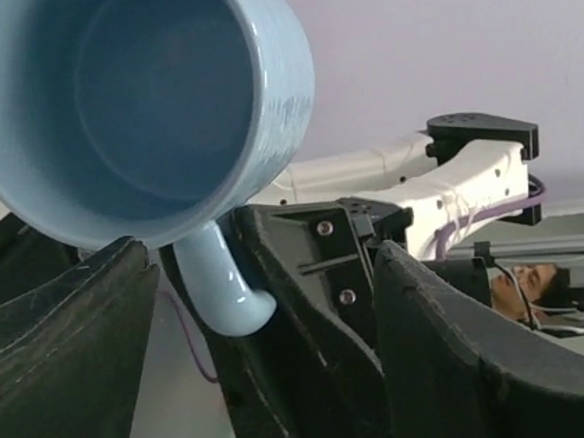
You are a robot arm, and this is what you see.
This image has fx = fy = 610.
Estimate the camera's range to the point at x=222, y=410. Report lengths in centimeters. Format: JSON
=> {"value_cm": 93.6}
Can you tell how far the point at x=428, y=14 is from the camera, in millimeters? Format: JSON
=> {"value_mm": 816}
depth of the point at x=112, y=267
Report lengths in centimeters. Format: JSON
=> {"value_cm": 12.0}
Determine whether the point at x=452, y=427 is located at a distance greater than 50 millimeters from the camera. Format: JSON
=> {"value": true}
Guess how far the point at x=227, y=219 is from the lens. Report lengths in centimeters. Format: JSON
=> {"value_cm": 19.1}
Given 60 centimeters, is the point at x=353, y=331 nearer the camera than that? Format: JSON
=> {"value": true}
